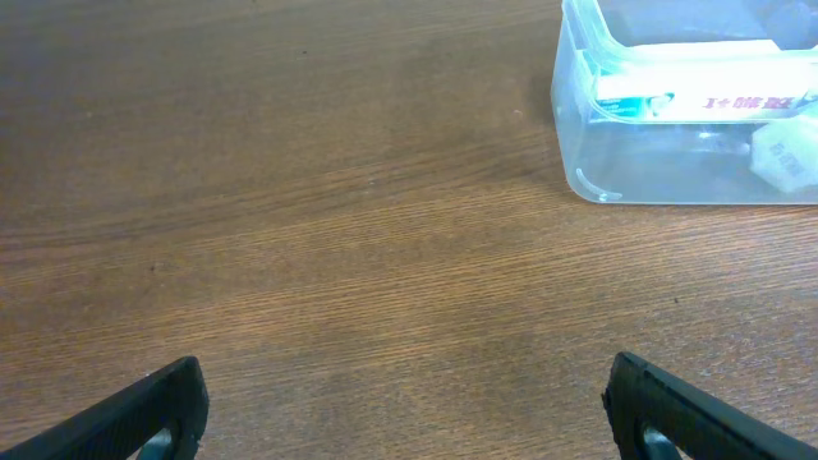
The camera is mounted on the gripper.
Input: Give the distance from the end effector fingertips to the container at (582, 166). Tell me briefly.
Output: About 8 in from the container at (582, 166).
